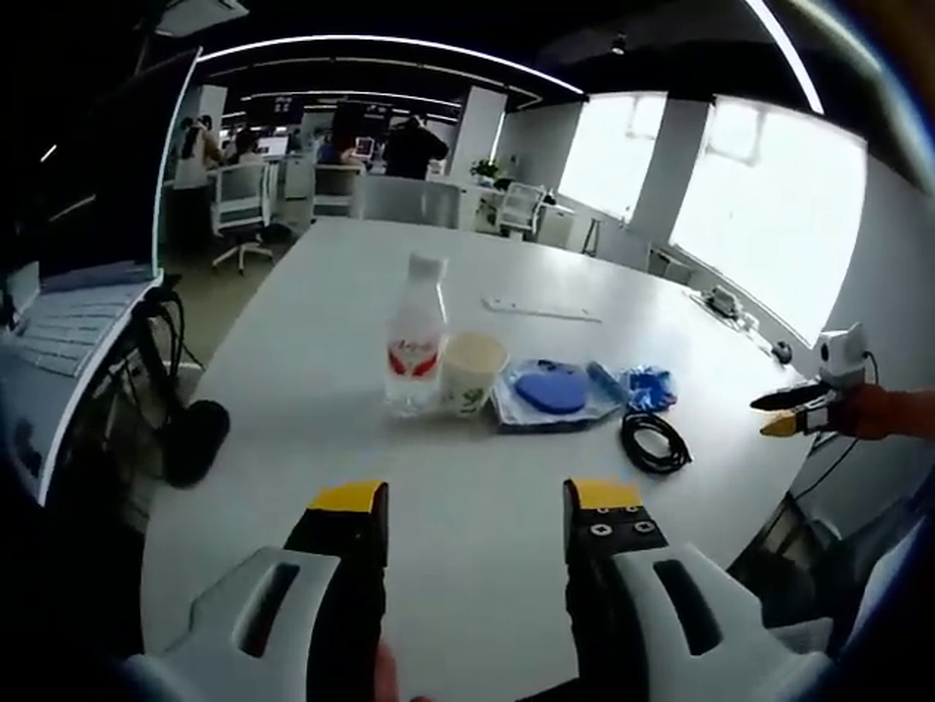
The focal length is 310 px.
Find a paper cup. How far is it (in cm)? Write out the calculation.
Pixel: (475, 357)
Edge pixels: (447, 411), (486, 334)
Size in the image = sqrt((486 - 447)**2 + (411 - 334)**2) = 86 px
True size ~ 9.4 cm
Depth = focal length * true size / size in the image = 310 * 9.4 / 86 = 33.9 cm
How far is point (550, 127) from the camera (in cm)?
410.7
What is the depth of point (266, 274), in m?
2.07
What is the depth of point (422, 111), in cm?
453.4
